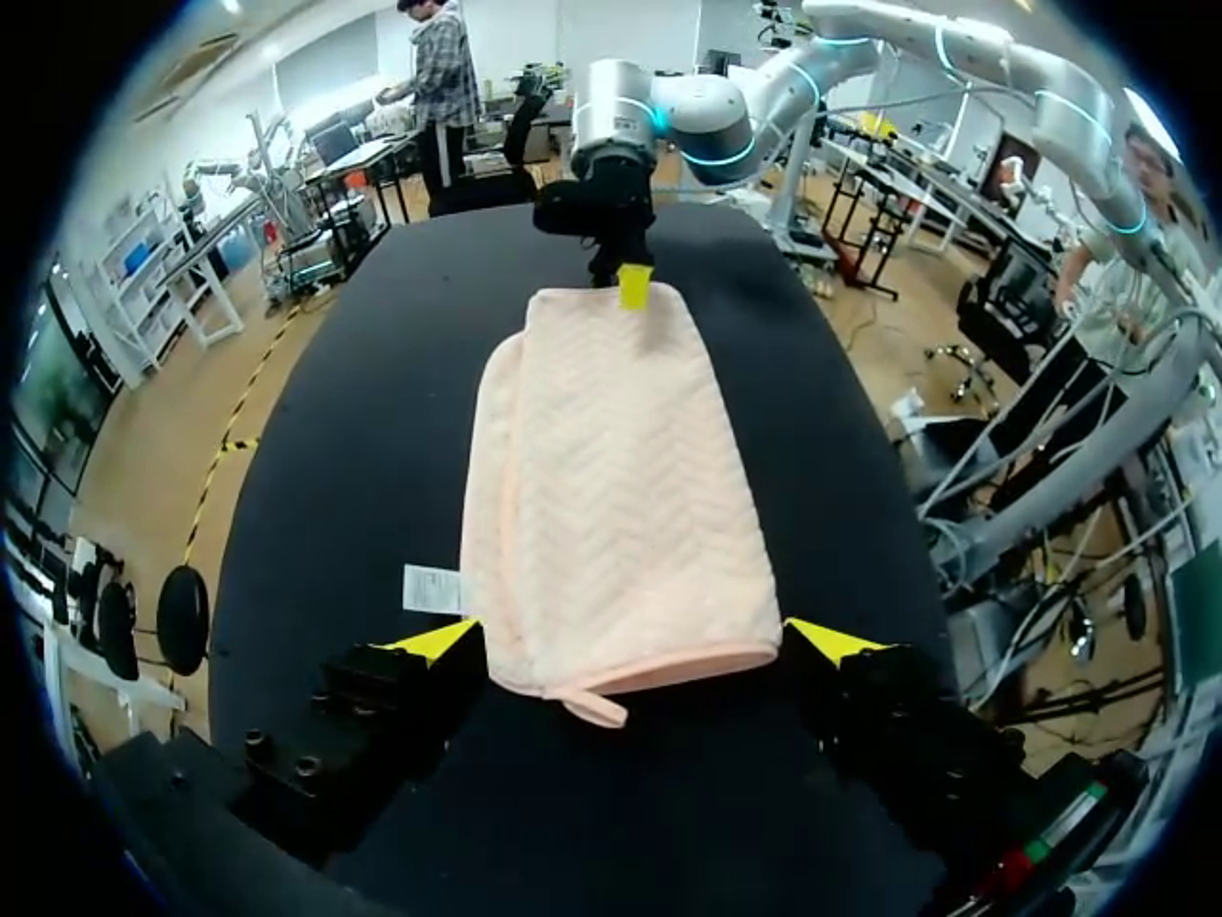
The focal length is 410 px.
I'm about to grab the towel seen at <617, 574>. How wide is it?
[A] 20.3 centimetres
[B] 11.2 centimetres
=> A
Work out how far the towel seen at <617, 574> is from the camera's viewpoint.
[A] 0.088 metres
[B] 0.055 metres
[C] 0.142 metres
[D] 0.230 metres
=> D
